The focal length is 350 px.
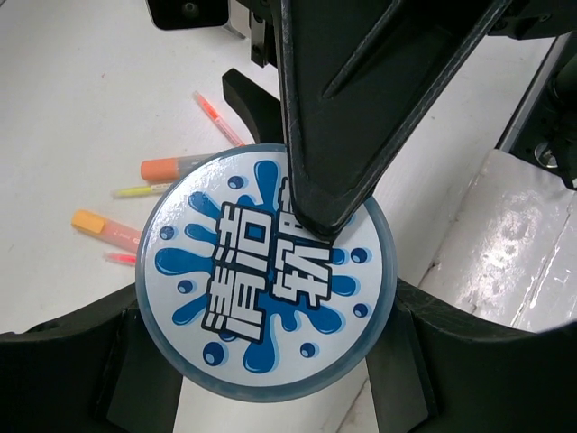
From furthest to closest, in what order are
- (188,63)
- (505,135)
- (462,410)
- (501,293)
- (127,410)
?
(188,63)
(505,135)
(501,293)
(127,410)
(462,410)

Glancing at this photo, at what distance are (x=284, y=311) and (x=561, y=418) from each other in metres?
0.05

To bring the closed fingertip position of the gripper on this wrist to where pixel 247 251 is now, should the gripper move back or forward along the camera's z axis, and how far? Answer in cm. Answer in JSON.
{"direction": "back", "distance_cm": 6.3}

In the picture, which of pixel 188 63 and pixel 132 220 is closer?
pixel 132 220

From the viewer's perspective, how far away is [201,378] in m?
0.08

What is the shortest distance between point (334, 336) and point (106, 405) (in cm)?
5.1

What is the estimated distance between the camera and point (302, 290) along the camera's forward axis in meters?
0.09

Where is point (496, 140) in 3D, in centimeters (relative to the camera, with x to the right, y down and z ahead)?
(22.6, -9.0, 38.5)

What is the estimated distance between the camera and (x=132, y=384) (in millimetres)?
84

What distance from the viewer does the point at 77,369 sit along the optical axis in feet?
0.21

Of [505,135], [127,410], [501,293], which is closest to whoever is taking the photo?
[127,410]

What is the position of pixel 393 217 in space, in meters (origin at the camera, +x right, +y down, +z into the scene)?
(0.110, -0.004, 0.377)

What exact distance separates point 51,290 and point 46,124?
21.6 centimetres

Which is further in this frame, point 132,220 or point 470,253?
point 132,220

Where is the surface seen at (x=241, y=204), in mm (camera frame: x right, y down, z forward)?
(-13, -4, 90)

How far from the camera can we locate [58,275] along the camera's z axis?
0.40 m

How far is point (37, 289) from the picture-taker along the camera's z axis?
40.2cm

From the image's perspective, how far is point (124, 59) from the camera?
466 millimetres

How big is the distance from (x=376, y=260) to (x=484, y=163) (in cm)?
35.5

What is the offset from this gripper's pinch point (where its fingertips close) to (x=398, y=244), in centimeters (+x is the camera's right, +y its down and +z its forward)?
(11.9, 0.7, 22.1)

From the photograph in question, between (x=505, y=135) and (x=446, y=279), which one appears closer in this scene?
(x=446, y=279)

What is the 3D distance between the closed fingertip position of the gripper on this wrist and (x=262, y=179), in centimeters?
6.3

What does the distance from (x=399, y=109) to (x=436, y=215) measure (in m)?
0.31

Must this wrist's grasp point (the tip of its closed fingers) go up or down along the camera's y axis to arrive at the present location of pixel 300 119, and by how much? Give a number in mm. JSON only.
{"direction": "up", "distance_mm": 42}

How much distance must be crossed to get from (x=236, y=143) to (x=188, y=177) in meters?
0.33

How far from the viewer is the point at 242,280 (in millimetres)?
85

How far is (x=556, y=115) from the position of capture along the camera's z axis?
378 millimetres
